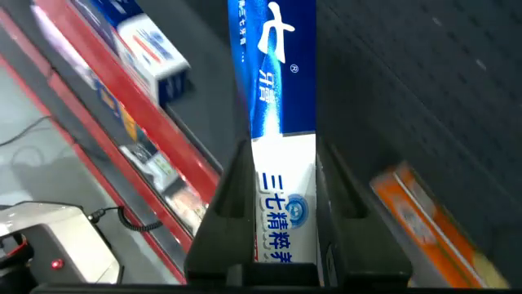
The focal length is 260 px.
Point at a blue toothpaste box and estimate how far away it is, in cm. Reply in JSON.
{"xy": [155, 64], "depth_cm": 26.3}
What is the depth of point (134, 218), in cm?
99.8
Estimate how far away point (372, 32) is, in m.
0.426
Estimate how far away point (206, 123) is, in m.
0.320
